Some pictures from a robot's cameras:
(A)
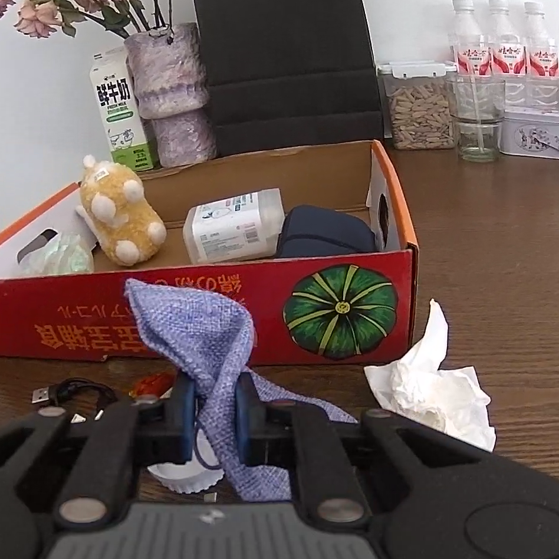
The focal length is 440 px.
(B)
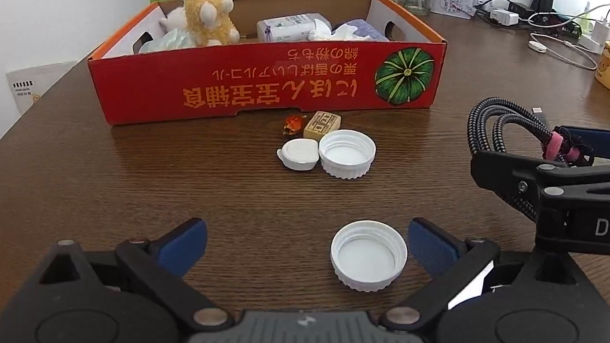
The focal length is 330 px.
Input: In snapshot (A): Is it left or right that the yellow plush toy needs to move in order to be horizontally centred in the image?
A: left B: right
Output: B
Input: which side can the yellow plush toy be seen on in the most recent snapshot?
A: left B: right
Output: A
